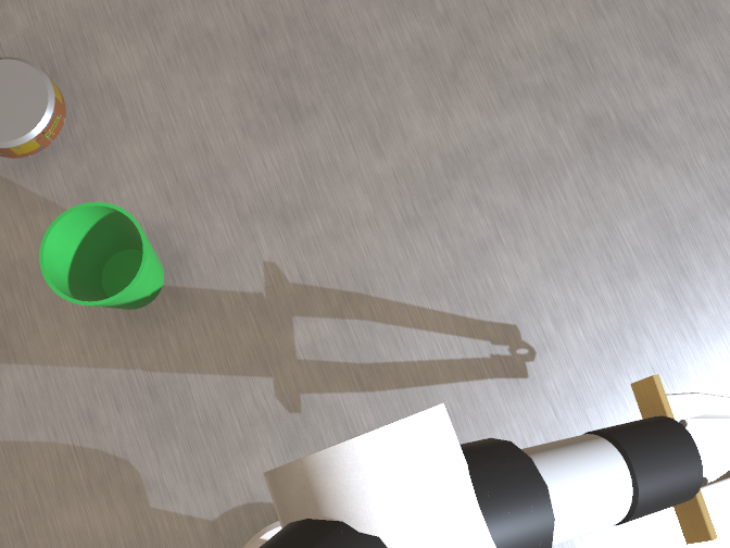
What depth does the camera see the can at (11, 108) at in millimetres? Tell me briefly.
711 mm or so.
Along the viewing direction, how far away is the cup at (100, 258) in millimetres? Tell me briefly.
Estimated at 703 mm.
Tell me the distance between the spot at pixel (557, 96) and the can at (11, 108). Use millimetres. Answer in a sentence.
My estimate is 493 mm.
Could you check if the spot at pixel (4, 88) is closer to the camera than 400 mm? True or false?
False.
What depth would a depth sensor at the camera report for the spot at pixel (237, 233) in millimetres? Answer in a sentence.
I'd estimate 725 mm.
